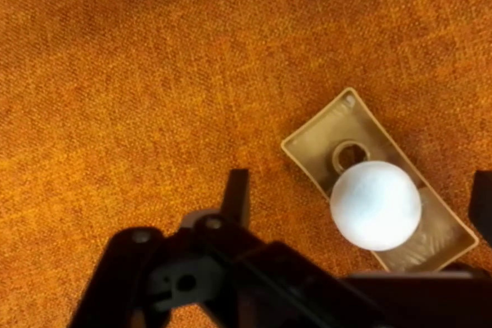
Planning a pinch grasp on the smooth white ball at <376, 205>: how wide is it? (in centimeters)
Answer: 3.6 cm.
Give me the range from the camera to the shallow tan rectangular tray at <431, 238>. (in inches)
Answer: 7.4 in.
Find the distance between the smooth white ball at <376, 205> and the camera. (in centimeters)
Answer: 15.9 cm.
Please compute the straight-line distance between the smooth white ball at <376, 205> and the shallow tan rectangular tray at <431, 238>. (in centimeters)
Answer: 4.6 cm.
